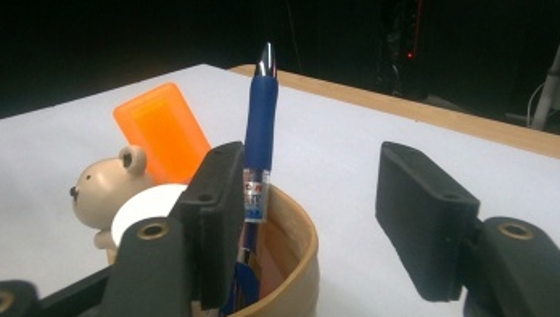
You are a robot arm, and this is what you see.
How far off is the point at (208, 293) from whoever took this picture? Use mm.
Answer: 71 millimetres
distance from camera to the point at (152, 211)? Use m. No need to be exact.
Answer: 0.09 metres
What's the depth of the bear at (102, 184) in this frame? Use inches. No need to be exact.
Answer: 4 inches
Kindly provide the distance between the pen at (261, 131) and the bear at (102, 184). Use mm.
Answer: 57 millimetres
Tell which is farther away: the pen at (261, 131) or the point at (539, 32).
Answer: the point at (539, 32)
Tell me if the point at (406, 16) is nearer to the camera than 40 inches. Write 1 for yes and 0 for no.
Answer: 0
